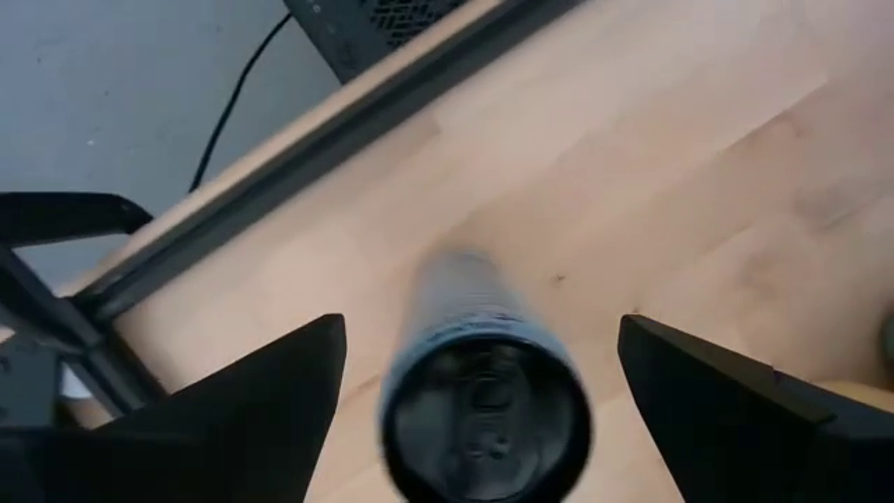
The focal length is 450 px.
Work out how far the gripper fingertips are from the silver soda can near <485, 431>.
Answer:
My estimate: 2.4 cm.
